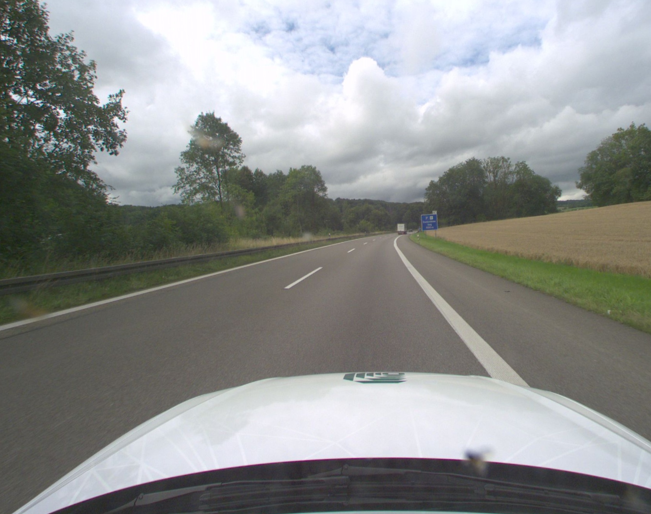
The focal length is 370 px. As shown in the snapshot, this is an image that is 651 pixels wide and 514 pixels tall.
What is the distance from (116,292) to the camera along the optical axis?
10.6 m

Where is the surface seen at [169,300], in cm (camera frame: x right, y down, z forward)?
(-358, 99, 939)

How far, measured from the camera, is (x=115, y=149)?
64.2ft

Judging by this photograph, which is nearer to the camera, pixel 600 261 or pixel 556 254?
pixel 600 261

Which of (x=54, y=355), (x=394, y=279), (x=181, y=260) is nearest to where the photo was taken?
(x=54, y=355)

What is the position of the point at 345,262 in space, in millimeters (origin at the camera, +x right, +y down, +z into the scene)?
(1097, 269, 18675)

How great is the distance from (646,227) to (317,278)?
3112 cm

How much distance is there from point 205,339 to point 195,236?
16.3m

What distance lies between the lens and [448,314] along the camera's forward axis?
22.4 feet

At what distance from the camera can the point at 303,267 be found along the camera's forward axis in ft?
55.8

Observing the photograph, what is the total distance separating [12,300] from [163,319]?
3.54m

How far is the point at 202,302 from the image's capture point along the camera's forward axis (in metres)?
8.89

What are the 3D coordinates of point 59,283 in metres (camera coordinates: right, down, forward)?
(-5.96, 0.54, 9.37)

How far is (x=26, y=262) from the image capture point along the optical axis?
14104mm

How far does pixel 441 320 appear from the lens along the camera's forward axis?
6283 mm

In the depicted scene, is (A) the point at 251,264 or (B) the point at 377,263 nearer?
(B) the point at 377,263

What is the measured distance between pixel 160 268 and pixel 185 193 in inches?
1681

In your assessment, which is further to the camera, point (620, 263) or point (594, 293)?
point (620, 263)

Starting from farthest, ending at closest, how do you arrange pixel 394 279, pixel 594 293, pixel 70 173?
pixel 70 173
pixel 394 279
pixel 594 293

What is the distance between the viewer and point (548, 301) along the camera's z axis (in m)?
7.47

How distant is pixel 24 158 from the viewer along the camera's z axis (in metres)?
11.2

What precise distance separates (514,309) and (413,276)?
19.0ft

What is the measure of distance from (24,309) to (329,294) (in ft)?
20.1
